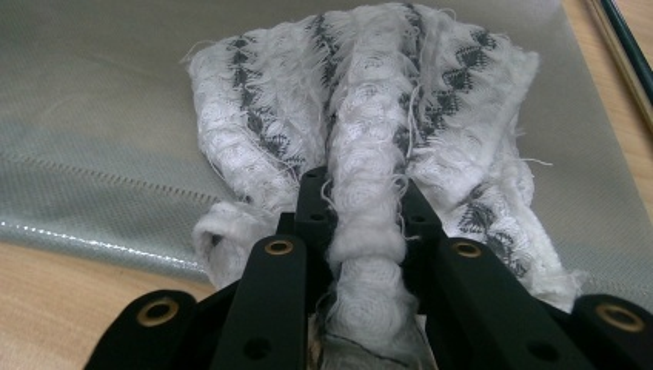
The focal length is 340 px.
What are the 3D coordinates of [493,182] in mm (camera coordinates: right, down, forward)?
(49, -1, 98)

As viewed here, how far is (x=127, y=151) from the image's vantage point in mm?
125

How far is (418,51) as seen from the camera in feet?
0.328

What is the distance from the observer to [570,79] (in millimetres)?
190

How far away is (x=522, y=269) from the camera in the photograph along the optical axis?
0.088m

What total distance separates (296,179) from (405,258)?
37mm

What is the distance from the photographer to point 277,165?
9.6 cm

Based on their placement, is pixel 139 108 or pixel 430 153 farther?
pixel 139 108

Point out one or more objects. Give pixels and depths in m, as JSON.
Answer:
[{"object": "white-and-grey cloth", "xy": [362, 131], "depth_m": 0.085}]

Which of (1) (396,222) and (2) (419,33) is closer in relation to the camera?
(1) (396,222)

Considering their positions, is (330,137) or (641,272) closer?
(330,137)

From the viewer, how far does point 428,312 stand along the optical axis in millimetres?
74

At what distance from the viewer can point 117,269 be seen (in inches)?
4.04

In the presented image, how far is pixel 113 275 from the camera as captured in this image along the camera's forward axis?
0.333 feet

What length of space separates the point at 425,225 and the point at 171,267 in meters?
0.077

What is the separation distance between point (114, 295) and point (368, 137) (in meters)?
0.087

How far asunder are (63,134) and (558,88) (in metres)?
0.237

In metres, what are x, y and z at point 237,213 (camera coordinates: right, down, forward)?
(-0.023, 0.008, 0.088)
